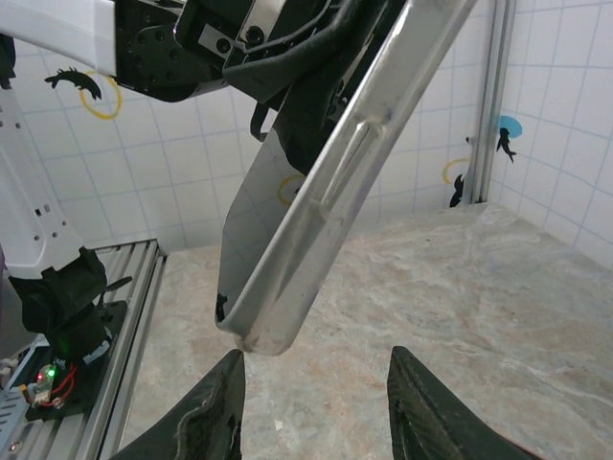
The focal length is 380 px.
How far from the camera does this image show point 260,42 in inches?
5.48

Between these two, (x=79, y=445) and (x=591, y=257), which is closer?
(x=79, y=445)

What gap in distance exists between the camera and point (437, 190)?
2.873 feet

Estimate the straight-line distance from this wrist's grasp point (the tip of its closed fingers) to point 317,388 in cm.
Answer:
36.1

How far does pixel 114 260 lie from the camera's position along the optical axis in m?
0.72

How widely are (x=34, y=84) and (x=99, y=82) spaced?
9.9 cm

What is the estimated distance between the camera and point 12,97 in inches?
14.01

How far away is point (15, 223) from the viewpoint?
37.2cm

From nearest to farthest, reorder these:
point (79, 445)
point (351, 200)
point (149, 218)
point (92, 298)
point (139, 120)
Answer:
point (351, 200) < point (79, 445) < point (92, 298) < point (139, 120) < point (149, 218)

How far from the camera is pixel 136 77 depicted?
0.24 metres

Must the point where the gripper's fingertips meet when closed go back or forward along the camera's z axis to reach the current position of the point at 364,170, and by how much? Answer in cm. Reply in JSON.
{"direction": "back", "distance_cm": 2.5}

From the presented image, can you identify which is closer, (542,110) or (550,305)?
(550,305)

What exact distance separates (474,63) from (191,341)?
74.3 cm

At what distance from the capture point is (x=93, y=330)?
0.47 metres

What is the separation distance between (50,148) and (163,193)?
8.04 inches

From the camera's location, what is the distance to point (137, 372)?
0.47 metres

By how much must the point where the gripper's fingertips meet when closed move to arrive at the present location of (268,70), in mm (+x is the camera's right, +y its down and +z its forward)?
(-16, -87, 28)

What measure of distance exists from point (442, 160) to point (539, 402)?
0.57 m

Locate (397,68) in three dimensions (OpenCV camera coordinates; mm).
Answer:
(15, -28, 64)

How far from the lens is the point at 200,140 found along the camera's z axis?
2.342 feet

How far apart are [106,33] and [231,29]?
0.13m

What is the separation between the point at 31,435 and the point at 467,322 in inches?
20.89

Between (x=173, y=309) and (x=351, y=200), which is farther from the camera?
(x=173, y=309)

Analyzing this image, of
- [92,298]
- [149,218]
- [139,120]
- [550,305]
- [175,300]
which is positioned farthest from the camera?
[149,218]

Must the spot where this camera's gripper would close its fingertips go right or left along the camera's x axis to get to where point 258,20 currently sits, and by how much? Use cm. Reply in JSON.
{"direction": "left", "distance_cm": 2.2}

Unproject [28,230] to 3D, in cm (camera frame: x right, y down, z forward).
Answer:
(-28.9, 0.0, 38.0)

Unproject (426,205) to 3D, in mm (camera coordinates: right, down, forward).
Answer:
(276, -59, 889)
